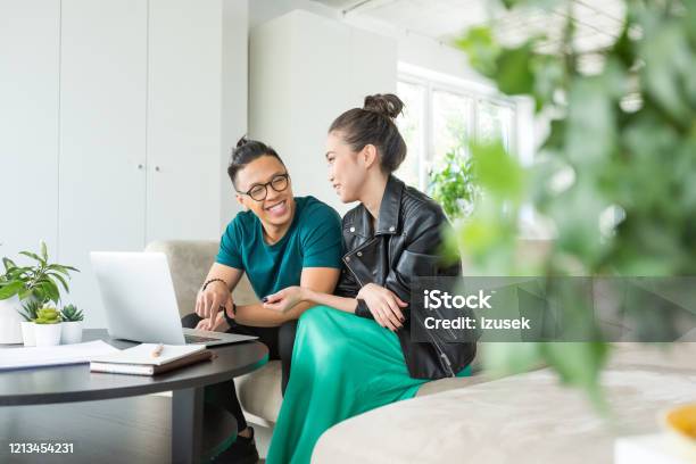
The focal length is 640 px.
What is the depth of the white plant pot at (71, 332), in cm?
156.6
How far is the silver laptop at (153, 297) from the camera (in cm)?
152.2
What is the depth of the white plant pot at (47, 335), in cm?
150.1
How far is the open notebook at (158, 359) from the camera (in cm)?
124.2
